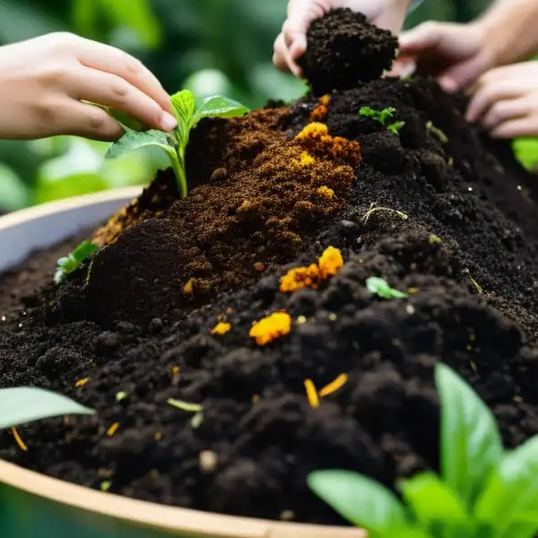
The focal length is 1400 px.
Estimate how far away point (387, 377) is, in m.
0.848
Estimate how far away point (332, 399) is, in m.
0.852
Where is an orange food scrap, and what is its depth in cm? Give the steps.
Location: (312, 272)
Edges: (278, 289), (341, 257)
Size in the image = √((341 − 278)² + (289 − 257)²) = 71 px
Actual size ≈ 4.7 cm
Depth = focal length × actual size ÷ size in the image = 1400 × 4.7 ÷ 71 = 92.7 cm
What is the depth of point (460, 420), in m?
0.798
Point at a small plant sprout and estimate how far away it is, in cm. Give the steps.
Location: (181, 133)
Edges: (108, 158), (234, 101)
Size in the image = √((234 − 108)² + (158 − 101)²) = 138 px
Actual size ≈ 11.0 cm
Depth = focal length × actual size ÷ size in the image = 1400 × 11.0 ÷ 138 = 111.6 cm
